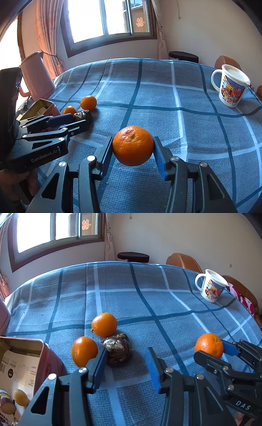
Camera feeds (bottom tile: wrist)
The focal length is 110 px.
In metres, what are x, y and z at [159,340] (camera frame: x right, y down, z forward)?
(0.048, 0.035, 0.167)

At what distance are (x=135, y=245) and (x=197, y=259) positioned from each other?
1.42 metres

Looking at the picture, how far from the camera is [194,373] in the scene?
0.13m

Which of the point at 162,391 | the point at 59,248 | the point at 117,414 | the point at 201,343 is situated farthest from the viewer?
the point at 59,248

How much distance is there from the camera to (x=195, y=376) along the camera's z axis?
0.06 meters

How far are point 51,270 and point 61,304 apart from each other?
15.0 cm

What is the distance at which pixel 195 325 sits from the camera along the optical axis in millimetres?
201

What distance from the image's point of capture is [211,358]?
90mm

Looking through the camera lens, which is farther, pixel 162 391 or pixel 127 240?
pixel 127 240

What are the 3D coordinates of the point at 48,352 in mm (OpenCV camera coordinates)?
(-94, 36, 89)

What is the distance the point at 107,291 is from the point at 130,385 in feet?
0.69

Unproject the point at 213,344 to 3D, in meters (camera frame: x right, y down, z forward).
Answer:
(0.106, 0.030, 0.102)

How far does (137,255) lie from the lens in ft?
5.62

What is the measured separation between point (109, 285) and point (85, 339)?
18.0 cm

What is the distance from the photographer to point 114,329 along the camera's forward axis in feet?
0.53

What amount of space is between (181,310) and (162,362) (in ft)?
0.60

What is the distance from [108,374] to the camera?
12.0cm

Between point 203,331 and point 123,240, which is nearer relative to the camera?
point 203,331

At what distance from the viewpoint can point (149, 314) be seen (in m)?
0.21

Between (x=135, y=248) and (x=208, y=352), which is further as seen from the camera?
(x=135, y=248)

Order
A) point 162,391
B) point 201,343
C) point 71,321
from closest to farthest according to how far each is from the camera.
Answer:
point 162,391
point 201,343
point 71,321

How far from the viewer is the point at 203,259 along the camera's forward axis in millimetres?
1662

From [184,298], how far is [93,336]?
27.2cm
